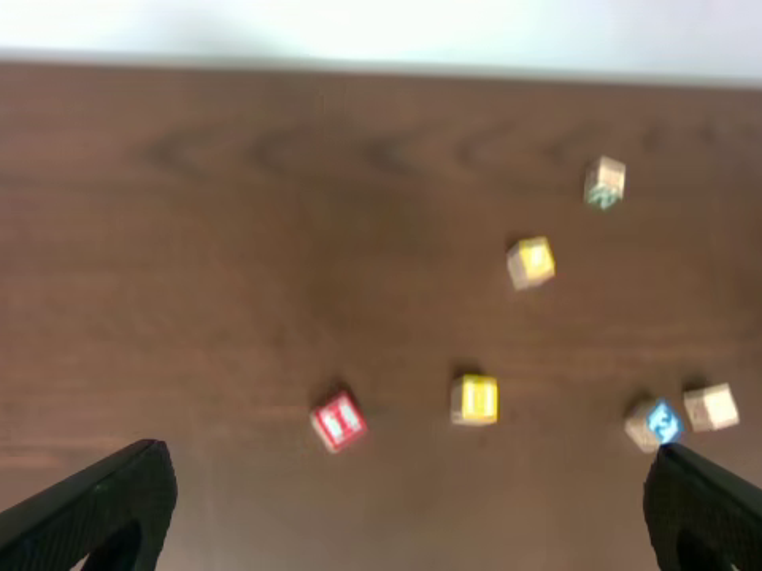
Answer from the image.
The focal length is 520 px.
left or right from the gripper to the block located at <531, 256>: right
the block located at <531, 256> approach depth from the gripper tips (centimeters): 36.7
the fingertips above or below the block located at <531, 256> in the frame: below
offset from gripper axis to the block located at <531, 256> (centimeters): right: 11.5 / down: 11.2
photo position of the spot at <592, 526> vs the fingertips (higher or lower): lower
